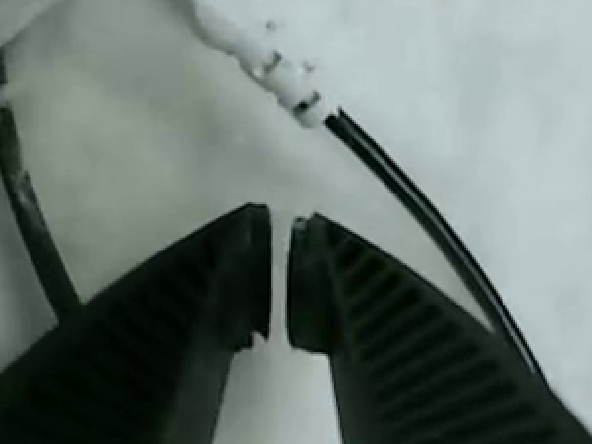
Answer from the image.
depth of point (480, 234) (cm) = 13.8
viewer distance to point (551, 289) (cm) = 13.8
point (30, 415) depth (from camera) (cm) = 9.4
